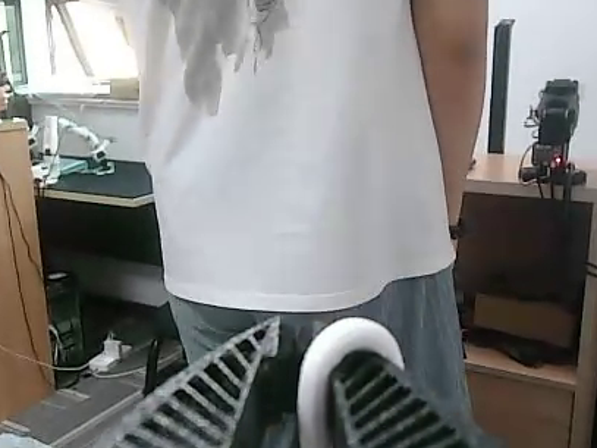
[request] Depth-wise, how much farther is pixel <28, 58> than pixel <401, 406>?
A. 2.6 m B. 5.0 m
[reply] A
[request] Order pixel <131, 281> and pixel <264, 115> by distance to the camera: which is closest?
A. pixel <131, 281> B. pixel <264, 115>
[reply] B
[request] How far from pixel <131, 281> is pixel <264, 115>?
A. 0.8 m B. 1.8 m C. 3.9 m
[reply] B
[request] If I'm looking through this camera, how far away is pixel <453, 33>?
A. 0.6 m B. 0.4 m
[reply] A
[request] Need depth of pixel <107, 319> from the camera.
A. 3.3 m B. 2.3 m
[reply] B
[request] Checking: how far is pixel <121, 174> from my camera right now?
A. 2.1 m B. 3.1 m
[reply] A
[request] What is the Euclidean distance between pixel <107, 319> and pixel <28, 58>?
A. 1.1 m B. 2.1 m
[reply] A
